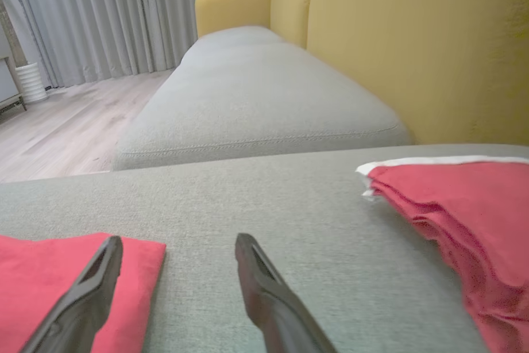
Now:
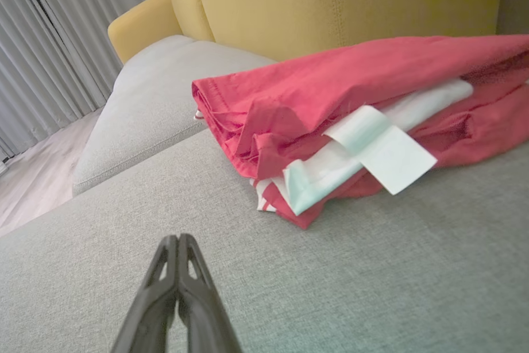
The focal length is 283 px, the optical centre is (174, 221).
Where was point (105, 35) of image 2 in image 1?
[190, 0]
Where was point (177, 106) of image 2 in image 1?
[260, 110]
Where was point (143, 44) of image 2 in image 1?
[226, 24]
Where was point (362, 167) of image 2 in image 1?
out of view
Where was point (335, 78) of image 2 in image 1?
out of view
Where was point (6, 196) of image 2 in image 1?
[36, 125]
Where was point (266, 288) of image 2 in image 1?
out of view
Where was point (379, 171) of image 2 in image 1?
out of view
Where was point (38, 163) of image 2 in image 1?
[79, 104]
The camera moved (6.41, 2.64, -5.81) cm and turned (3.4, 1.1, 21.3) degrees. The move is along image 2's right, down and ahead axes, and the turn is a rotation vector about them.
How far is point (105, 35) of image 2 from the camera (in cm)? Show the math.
Same point in image 1: (190, 0)
Lens distortion: small
With the camera's turn undone = (190, 0) rotated by (-3.4, -1.1, -21.3) degrees = (109, 35)
Parallax in x = 109 - 105 = 4 px, too small to triangulate
Depth ≈ 310.7 cm
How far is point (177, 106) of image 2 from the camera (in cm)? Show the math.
Same point in image 1: (260, 110)
Lens distortion: small
With the camera's turn undone = (260, 110) rotated by (-3.4, -1.1, -21.3) degrees = (210, 107)
Parallax in x = 210 - 177 = 33 px
Pixels from centre = 210 - 174 = 36 px
Depth = (focal length * move right - pixels from centre * move ahead) / parallax = (283 * 6.41 - 36 * (-5.81)) / 33 = (1814.03 - (-209.16)) / 33 = 2023.19 / 33 = 61.3 cm
